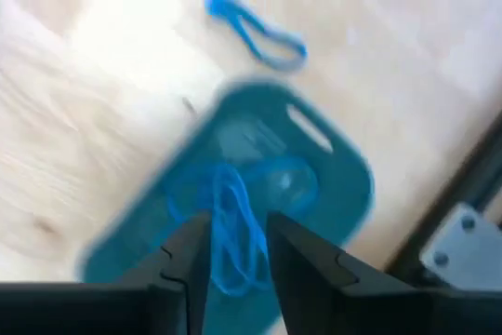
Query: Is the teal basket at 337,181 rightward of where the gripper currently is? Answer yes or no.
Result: Yes
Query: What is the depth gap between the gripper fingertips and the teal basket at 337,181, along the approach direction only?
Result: 2.9 in
